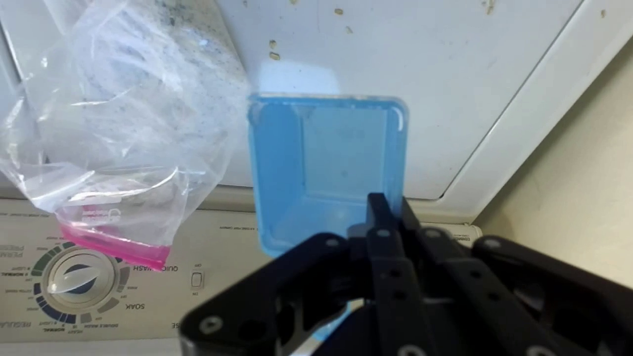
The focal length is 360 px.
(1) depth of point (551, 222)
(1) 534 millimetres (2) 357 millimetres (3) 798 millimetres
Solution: 1
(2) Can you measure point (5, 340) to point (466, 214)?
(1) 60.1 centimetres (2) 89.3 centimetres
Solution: 1
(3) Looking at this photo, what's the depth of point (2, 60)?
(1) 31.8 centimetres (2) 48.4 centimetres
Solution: 1
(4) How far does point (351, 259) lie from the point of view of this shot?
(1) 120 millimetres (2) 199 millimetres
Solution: 1
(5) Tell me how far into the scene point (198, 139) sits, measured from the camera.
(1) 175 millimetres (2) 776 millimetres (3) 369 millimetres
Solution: 3
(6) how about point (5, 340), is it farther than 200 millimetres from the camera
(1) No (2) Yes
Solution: 2
